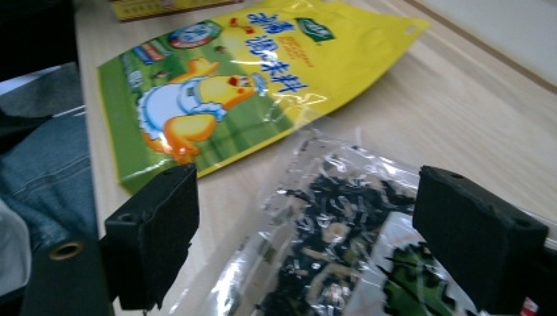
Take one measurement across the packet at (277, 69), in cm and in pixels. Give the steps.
Actual size ≈ 20.6 cm
Edges: (109, 131), (417, 19)
Apparent size = √((417 - 109)² + (131 - 19)²) = 328 px
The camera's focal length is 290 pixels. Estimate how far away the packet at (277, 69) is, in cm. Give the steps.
Distance from the camera = focal length · actual size / apparent size = 290 · 20.6 / 328 = 18.2 cm
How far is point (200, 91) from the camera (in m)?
0.177
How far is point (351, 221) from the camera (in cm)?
13.1
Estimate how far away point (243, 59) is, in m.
0.192
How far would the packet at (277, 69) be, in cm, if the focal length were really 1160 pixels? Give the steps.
Distance from the camera = focal length · actual size / apparent size = 1160 · 20.6 / 328 = 72.9 cm
